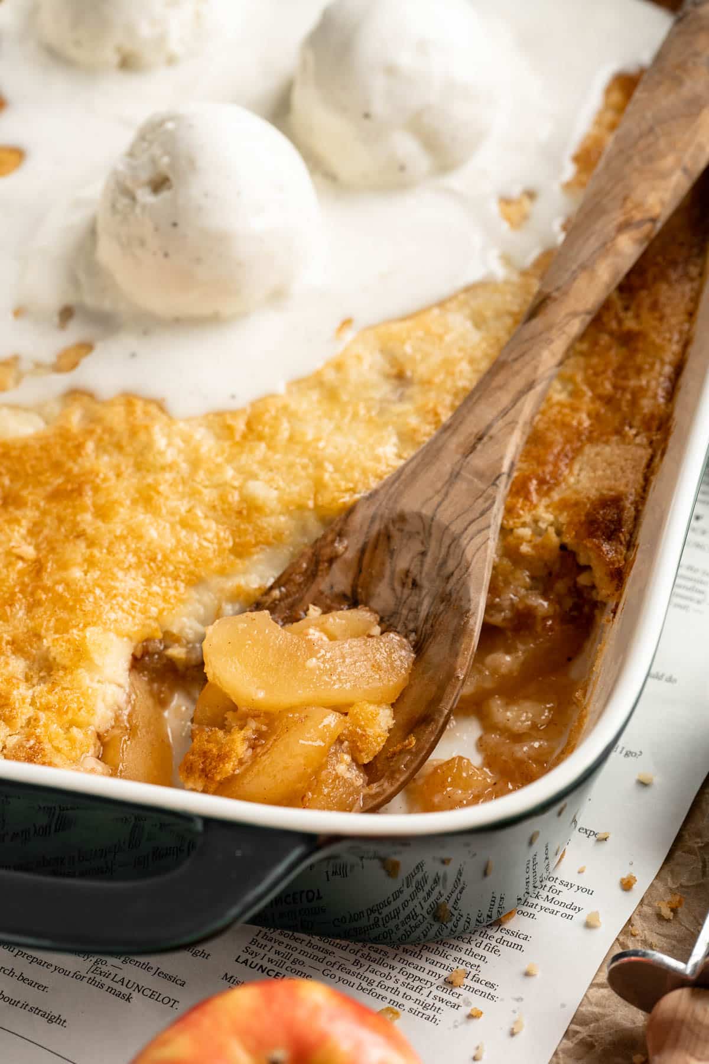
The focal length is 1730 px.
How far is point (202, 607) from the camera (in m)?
0.37
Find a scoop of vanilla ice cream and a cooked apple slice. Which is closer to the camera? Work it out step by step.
Scoop of vanilla ice cream: at (206, 214), depth ≈ 38.9 cm
Cooked apple slice: at (301, 666), depth ≈ 34.3 cm
Comparison: 34.3 < 38.9
Closer: cooked apple slice
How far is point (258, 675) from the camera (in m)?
0.34
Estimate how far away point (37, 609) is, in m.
0.36
